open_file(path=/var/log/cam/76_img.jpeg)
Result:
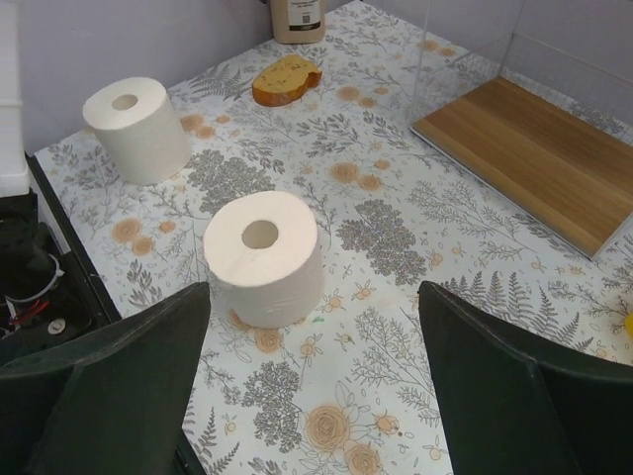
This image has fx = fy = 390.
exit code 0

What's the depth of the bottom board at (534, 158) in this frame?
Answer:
51 centimeters
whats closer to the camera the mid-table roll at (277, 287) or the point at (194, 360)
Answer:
the point at (194, 360)
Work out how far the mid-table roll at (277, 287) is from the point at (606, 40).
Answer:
57 centimeters
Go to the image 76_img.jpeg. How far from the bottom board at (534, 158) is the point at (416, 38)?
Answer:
36 centimeters
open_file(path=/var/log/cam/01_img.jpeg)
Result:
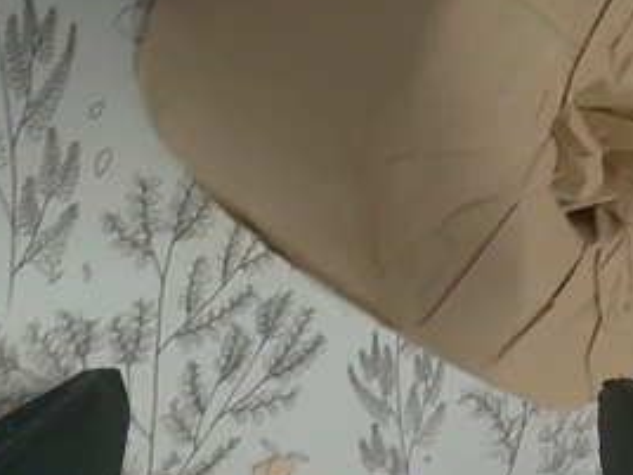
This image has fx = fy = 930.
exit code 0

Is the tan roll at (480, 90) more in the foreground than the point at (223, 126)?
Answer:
yes
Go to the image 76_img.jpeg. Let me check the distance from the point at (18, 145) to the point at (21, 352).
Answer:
22 centimeters
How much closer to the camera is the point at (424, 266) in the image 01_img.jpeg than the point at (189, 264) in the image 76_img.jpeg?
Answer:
32 centimeters
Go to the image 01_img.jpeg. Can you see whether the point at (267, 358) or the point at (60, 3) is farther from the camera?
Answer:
the point at (267, 358)
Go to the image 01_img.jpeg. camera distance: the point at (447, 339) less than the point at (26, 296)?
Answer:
yes
